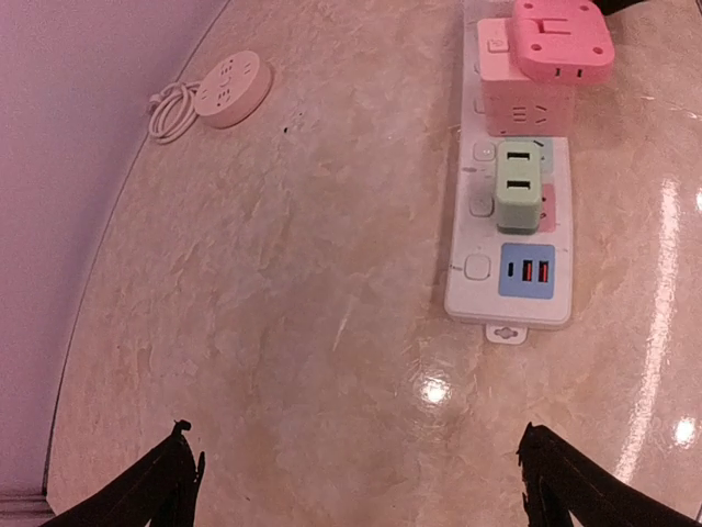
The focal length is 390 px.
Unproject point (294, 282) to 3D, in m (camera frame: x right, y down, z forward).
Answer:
(-0.048, 0.015, 0.318)

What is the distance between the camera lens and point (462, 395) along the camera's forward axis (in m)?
0.238

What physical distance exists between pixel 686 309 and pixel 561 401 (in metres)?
0.108

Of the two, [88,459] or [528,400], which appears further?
[88,459]

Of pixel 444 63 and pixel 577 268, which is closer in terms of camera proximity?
pixel 577 268

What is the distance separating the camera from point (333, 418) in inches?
10.57

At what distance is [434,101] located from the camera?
1.034 ft

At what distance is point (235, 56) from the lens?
1.388ft

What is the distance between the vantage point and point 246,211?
0.366m

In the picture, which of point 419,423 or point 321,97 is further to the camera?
point 321,97

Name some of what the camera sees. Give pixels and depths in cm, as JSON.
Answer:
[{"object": "round socket", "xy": [230, 88], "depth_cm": 40.2}, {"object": "green plug", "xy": [518, 188], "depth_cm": 19.0}, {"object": "strip", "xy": [510, 313], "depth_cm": 21.8}]

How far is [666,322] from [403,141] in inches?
9.75

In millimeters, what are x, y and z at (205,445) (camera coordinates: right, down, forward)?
(-132, 163, 307)

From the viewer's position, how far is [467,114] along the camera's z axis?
27.1 cm

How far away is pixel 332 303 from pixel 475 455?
0.153 meters

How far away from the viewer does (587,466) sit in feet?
0.218

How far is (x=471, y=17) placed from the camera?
0.324 metres

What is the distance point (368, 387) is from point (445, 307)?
81 millimetres
